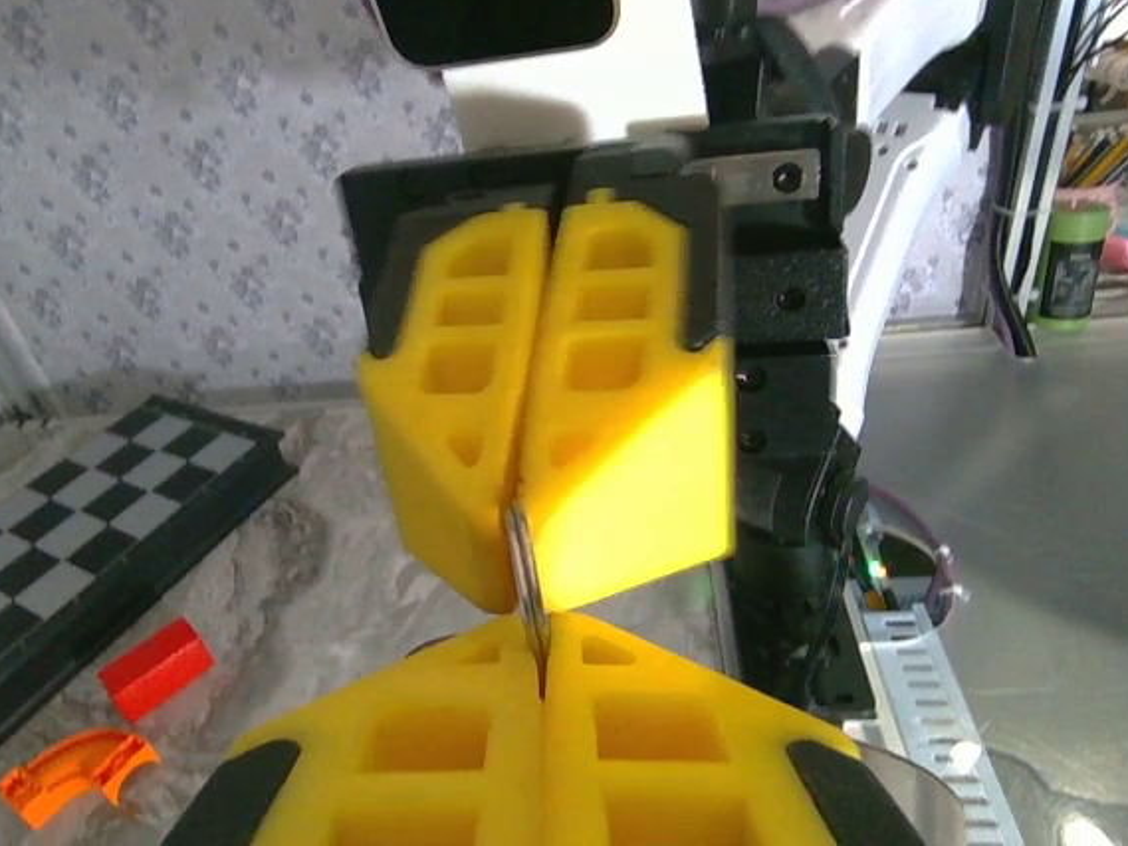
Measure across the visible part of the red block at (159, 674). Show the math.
Real size ≈ 3.9 cm
Opposite edges: (140, 645), (173, 694)
Apparent size = √((173 - 140)² + (694 - 645)²) = 59 px
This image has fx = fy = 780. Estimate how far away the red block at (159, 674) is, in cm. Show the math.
Distance from the camera = focal length × real size / apparent size = 780 × 3.9 / 59 = 51.6 cm
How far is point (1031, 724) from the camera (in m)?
0.415
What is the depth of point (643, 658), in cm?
7.8
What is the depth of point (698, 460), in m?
0.103
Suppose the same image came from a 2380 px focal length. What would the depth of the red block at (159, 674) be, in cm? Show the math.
Distance from the camera = focal length × real size / apparent size = 2380 × 3.9 / 59 = 157.3 cm
